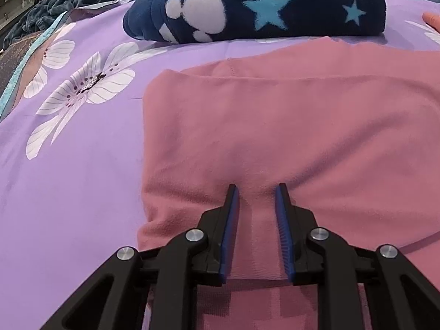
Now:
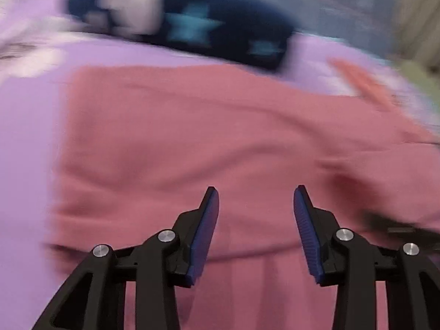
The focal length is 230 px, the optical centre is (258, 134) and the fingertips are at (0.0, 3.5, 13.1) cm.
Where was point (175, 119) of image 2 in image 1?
[267, 107]
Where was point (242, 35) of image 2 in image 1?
[321, 5]
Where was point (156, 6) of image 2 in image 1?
[215, 2]
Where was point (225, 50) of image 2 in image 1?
[305, 27]
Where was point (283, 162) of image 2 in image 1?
[411, 135]
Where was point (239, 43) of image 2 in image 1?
[320, 15]
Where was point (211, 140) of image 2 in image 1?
[318, 123]
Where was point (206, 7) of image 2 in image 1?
out of view
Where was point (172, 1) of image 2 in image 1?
out of view
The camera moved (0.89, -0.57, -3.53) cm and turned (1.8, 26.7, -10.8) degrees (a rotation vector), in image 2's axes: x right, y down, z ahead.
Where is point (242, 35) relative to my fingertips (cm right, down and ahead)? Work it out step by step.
Same point in image 1: (321, 5)
Lens distortion: too large to triangulate
Depth by eye ≈ 25.4 cm
Right of the camera ≈ -1.8 cm
Down from the camera ≈ -11.9 cm
From the fingertips = (right, down, depth) - fingertips = (-1.8, -11.9, 25.4) - (0.0, 3.5, 13.1) = (-1.8, -15.4, 12.3) cm
Would the fingertips close on that exact spot? no
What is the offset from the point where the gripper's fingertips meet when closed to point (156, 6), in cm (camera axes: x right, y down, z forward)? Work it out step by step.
Same point in image 1: (215, 2)
Lens distortion: too large to triangulate
Depth by eye ≈ 22.7 cm
Right of the camera ≈ -12.4 cm
Down from the camera ≈ -15.6 cm
From the fingertips = (right, down, depth) - fingertips = (-12.4, -15.6, 22.7) - (0.0, 3.5, 13.1) = (-12.4, -19.1, 9.6) cm
Would the fingertips close on that exact spot? no
